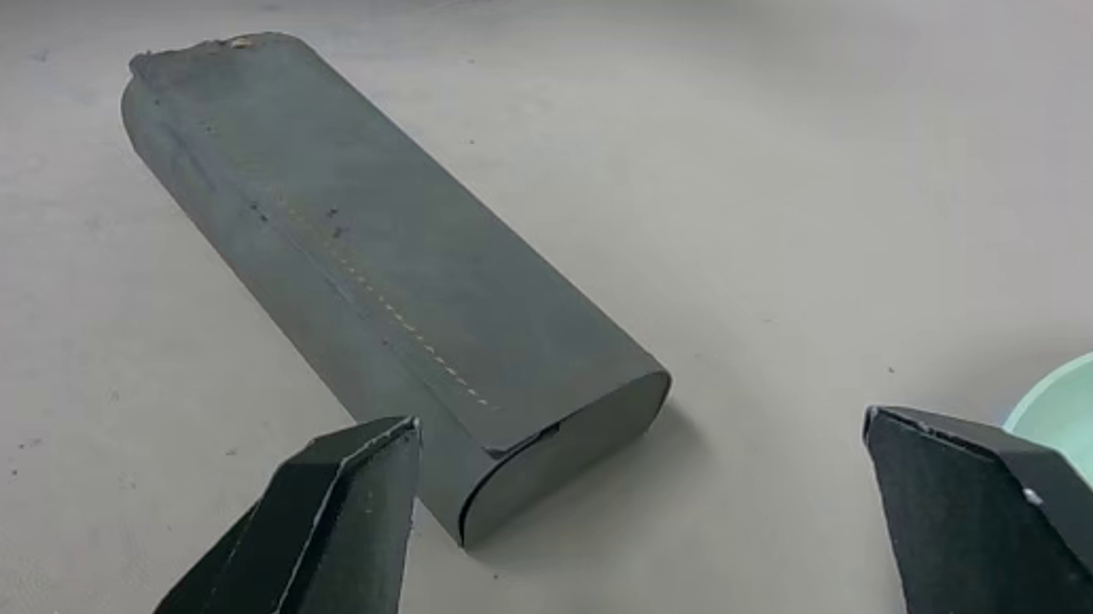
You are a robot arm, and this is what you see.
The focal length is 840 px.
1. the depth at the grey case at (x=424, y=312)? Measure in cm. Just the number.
15.9
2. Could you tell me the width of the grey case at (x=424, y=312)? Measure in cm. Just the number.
5.0
